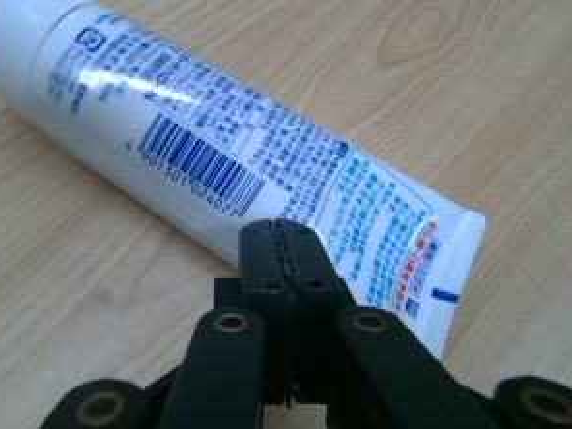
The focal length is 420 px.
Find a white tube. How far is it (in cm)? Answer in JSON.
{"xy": [219, 159], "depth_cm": 11.1}
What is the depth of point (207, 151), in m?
0.111
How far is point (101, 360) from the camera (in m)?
0.113
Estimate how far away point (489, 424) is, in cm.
4.9
